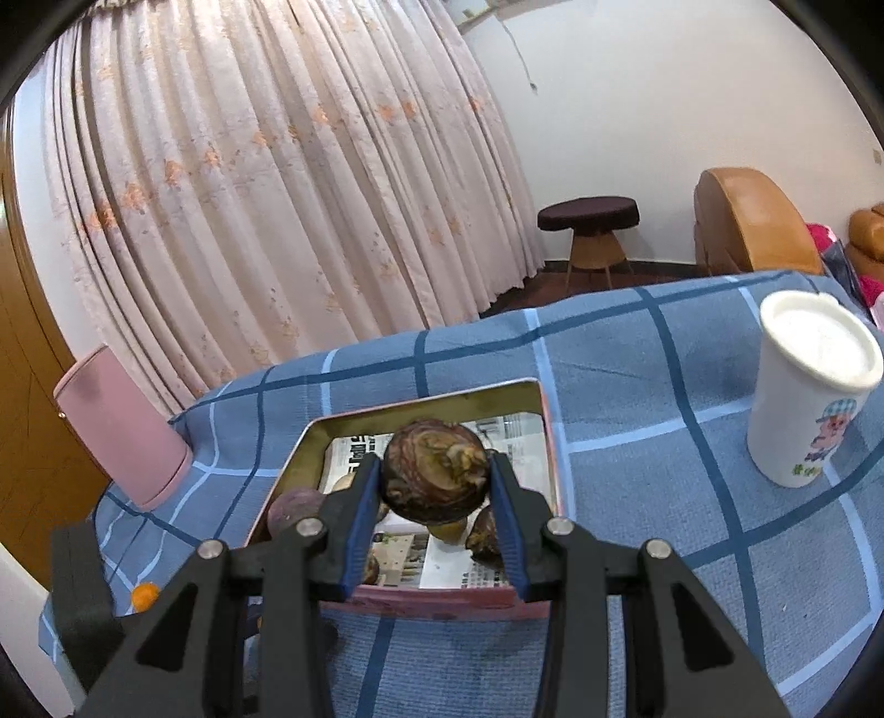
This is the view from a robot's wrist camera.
The dark wrinkled fruit at 434,477 width? 34 mm.
What depth would a depth sensor at the camera report for the dark wrinkled fruit at 434,477? 103 mm.
I want to know how far the blue checked cloth at 646,375 is from the camera. 221 mm.
